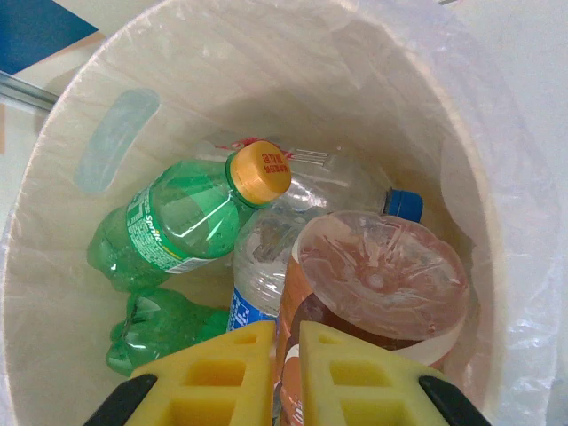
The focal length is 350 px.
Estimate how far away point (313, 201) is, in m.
0.201
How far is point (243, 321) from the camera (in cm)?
18.2
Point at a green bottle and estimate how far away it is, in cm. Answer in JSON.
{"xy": [182, 222], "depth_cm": 18.4}
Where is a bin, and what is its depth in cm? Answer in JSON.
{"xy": [385, 79], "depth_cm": 14.0}
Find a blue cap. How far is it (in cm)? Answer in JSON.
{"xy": [405, 204], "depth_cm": 23.0}
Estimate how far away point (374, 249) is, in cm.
11.4
